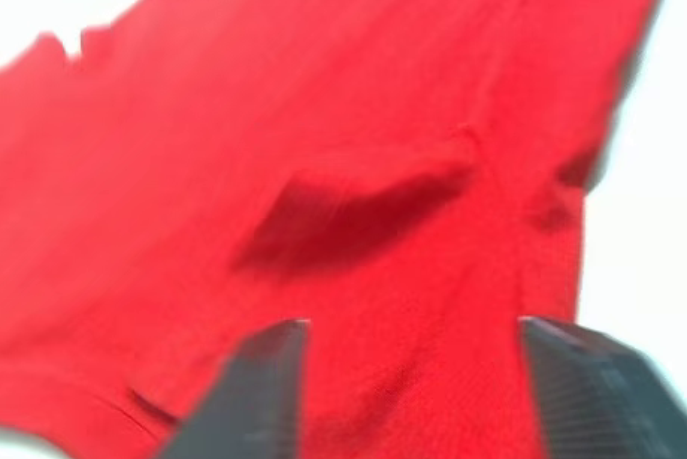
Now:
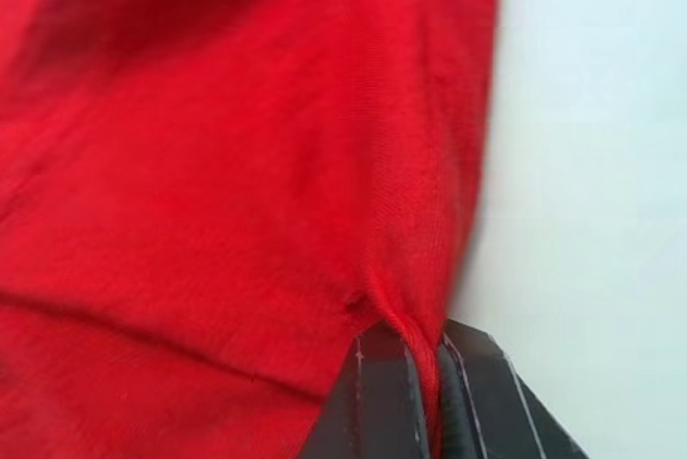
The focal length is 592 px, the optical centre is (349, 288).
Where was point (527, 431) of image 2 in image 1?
on the gripper
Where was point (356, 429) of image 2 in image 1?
on the gripper
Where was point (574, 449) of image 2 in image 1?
on the gripper
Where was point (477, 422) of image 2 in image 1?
on the gripper
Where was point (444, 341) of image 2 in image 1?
on the gripper
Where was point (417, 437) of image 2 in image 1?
on the gripper
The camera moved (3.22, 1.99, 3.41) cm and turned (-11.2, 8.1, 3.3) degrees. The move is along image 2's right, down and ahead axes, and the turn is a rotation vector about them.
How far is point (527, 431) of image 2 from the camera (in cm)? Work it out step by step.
Same point in image 1: it moves with the camera, so can't triangulate
Depth ~ 6.5 cm
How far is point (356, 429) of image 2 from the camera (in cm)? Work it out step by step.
Same point in image 1: it moves with the camera, so can't triangulate
Depth ~ 6.6 cm
